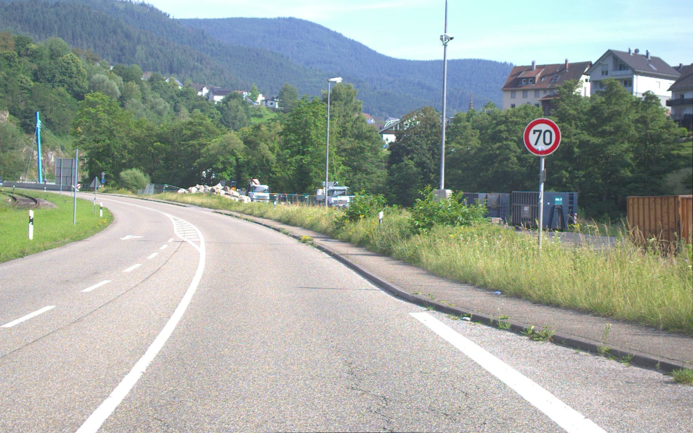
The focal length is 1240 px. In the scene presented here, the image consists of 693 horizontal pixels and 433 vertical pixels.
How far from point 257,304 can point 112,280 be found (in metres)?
7.40

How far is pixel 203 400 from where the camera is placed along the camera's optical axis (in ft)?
32.9

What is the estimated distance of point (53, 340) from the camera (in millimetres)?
14502

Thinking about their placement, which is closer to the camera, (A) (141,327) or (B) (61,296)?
(A) (141,327)

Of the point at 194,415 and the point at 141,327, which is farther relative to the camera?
the point at 141,327

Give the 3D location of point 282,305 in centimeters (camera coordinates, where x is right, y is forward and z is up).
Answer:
(-96, 1933, -144)

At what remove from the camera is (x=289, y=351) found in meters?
13.3

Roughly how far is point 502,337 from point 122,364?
4.62 meters

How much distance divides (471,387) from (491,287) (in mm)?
9921

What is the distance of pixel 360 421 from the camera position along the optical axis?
352 inches

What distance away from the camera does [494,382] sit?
427 inches

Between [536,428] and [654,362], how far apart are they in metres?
3.24

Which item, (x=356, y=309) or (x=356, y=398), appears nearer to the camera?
(x=356, y=398)

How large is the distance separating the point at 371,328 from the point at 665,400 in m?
6.21

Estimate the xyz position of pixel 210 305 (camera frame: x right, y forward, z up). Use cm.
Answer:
(-210, 1939, -145)

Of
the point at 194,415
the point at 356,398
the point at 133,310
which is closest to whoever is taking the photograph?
the point at 194,415

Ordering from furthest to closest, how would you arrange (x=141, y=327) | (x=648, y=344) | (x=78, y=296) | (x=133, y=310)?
(x=78, y=296), (x=133, y=310), (x=141, y=327), (x=648, y=344)

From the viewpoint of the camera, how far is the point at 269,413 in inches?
366

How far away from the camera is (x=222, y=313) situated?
1796 cm

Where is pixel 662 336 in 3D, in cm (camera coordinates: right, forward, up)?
(353, 1369, -136)

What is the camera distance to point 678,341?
13.2 meters

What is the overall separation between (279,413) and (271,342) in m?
4.74

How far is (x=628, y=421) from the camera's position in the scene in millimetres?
8793
